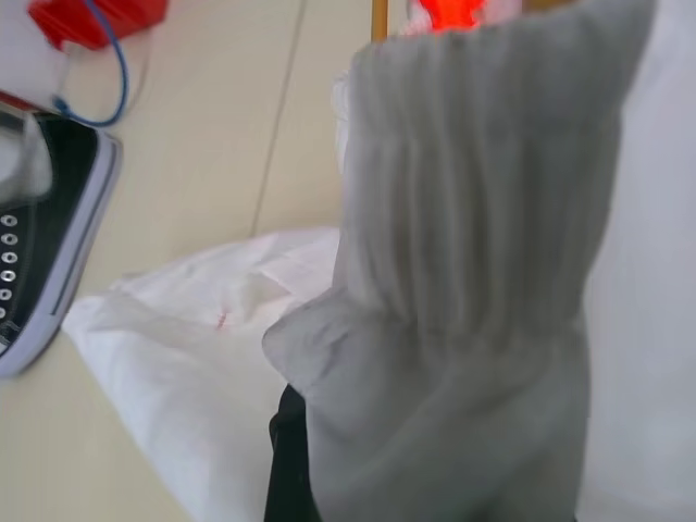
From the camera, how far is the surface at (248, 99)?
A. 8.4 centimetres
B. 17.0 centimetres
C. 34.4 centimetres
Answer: C
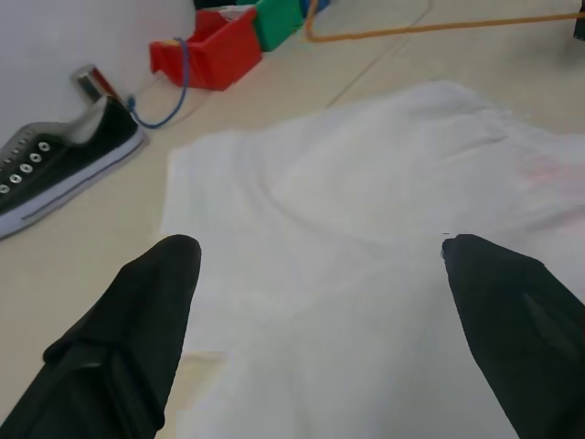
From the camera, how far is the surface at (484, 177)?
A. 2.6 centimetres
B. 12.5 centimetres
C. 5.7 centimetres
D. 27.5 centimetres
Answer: D
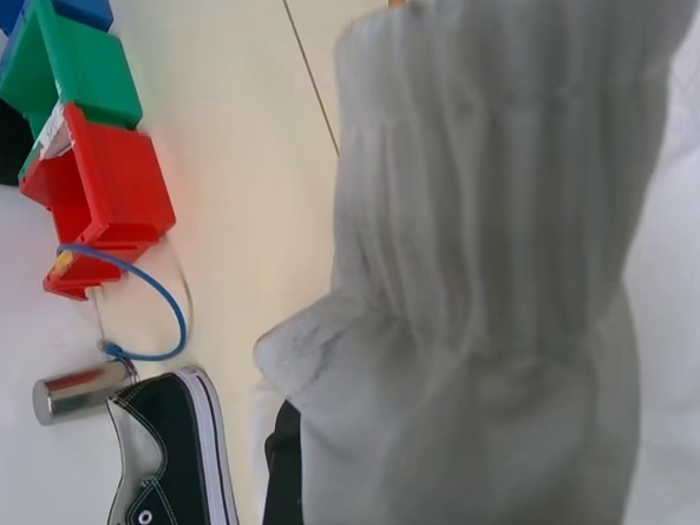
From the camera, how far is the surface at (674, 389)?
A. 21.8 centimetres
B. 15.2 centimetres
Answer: A
